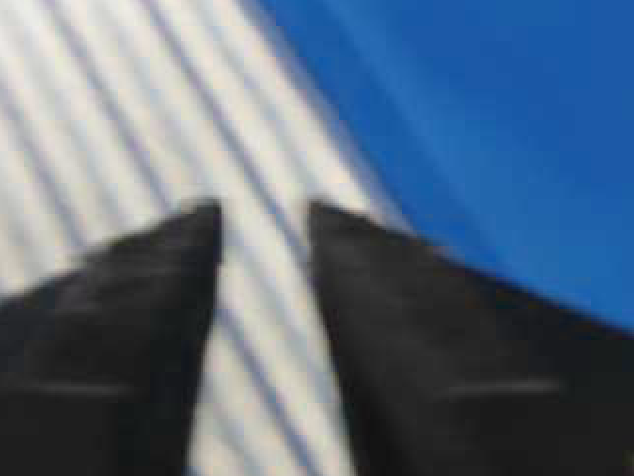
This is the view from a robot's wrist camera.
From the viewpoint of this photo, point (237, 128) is 0.382 m away.
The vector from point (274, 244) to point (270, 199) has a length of 0.015 m.
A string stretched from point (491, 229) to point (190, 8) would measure 0.121 m.
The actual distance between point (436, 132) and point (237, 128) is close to 0.059 m.
